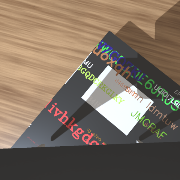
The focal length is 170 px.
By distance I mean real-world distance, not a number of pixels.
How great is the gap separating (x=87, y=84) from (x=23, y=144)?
0.09 m

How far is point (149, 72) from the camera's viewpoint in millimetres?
163

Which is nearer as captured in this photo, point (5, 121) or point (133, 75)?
point (133, 75)

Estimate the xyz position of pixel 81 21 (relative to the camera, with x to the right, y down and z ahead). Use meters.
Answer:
(-0.011, -0.082, 0.204)

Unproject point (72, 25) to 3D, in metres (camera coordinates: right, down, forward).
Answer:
(-0.021, -0.078, 0.205)

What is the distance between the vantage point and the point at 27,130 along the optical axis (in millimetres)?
171

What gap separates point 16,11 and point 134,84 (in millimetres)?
170

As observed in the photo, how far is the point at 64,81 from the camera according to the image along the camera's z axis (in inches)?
7.88

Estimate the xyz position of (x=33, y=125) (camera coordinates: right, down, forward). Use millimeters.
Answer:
(-56, 35, 171)

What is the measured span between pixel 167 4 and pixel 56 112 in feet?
0.59

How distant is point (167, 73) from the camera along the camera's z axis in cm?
18.9

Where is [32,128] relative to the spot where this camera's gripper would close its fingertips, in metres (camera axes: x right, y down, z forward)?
(-0.057, -0.012, 0.012)

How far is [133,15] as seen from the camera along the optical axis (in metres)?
0.20

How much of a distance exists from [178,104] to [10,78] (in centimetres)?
19.0

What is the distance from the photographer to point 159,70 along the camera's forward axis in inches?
6.40

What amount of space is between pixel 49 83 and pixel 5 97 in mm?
54

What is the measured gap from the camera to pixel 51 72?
0.665ft

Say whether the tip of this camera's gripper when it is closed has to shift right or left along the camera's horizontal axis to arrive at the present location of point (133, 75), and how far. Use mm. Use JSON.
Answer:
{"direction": "right", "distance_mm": 43}

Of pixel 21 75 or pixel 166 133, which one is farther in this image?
pixel 21 75

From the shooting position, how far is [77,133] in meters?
0.17

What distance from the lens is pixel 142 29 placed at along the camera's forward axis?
0.20 m

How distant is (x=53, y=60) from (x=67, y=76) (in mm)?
26

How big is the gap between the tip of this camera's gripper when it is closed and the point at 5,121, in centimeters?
10.9
